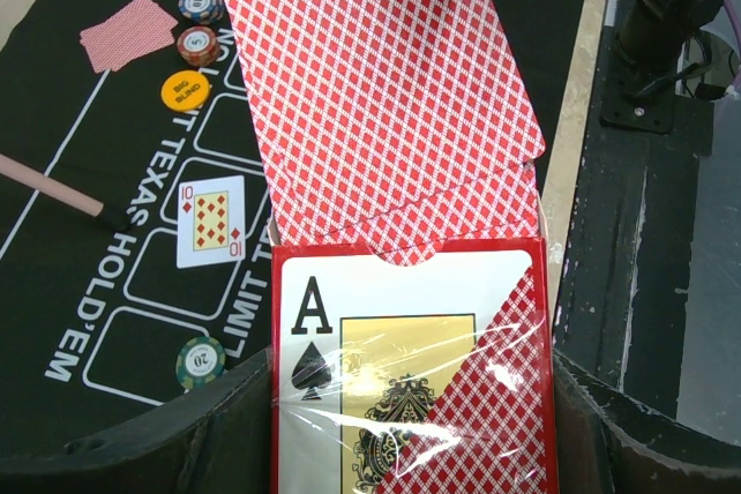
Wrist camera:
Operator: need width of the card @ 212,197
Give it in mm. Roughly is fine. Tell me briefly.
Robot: roughly 62 mm
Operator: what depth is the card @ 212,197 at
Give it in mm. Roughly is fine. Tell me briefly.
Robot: Around 474 mm.
